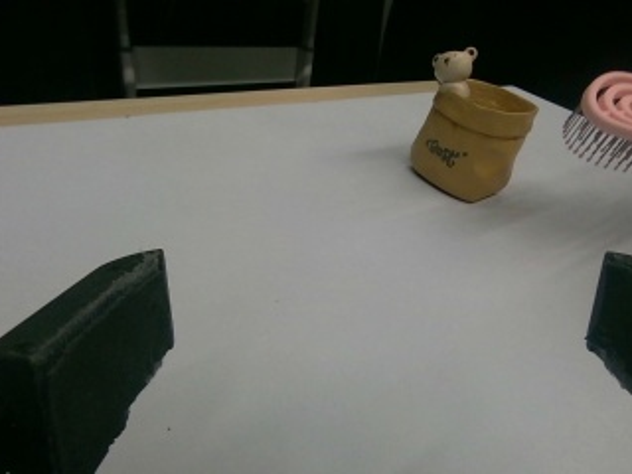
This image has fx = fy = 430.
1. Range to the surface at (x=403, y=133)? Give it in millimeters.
451 millimeters.
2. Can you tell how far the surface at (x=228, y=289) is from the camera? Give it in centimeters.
22.9 centimeters.
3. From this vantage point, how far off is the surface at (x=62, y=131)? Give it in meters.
0.346 meters.
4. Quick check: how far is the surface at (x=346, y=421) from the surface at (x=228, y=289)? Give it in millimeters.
93 millimeters.
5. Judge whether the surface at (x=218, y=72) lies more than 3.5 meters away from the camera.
No.
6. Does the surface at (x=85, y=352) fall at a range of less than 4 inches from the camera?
Yes.
